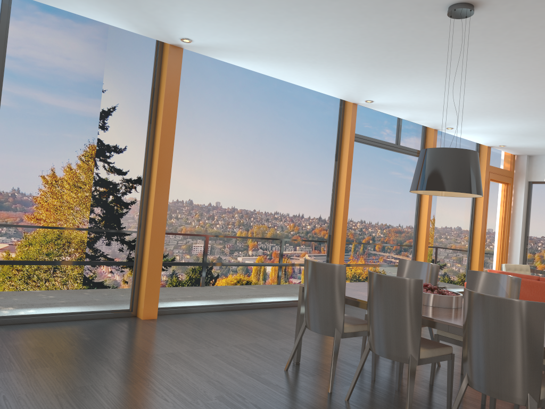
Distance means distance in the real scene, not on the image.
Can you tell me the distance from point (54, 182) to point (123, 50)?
1.65 m

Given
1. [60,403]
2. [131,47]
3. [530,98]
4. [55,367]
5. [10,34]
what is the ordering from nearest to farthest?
[60,403], [55,367], [10,34], [131,47], [530,98]

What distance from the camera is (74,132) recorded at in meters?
4.98

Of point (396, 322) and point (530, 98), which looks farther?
point (530, 98)

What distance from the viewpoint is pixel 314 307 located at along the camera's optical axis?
3.83 metres

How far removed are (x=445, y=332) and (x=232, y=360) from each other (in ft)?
6.02

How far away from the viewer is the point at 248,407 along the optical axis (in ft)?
10.4

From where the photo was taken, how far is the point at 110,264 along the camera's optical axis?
5262 millimetres

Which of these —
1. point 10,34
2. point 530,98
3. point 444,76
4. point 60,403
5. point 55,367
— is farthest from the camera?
point 530,98

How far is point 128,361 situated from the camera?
153 inches

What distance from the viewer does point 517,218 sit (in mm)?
10553

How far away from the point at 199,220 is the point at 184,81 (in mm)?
1718

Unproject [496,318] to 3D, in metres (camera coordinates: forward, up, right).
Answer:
(2.64, -0.66, 1.25)

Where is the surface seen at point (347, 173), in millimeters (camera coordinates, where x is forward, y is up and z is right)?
(7294, 418, 1164)

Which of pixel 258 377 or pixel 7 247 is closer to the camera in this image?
pixel 258 377

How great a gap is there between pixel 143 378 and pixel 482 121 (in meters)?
6.63

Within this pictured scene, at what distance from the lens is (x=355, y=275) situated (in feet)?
25.5

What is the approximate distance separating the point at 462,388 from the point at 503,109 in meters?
5.23

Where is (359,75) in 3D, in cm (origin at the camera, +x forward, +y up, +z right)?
(594, 157, 110)

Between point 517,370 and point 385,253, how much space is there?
18.6 feet

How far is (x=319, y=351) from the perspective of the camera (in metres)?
4.69

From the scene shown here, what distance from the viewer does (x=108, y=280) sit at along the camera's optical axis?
5.25 metres

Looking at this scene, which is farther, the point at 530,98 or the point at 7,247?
the point at 530,98
